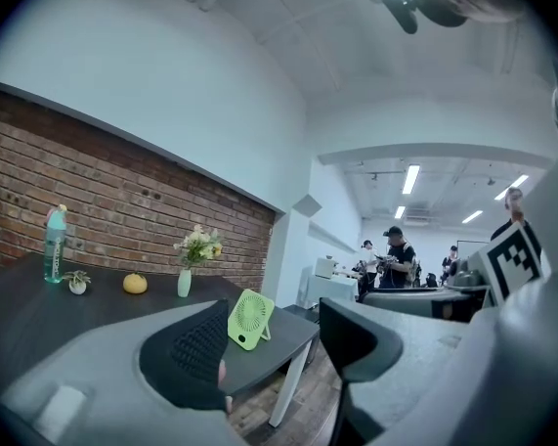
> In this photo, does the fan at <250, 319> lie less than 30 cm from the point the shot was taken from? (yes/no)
No.
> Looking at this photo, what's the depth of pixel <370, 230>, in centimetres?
523.7 cm.
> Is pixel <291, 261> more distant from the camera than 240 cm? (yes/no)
No.
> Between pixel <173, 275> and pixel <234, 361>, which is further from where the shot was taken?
Pixel <173, 275>.
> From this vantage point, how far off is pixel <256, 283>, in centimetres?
137.5 cm.
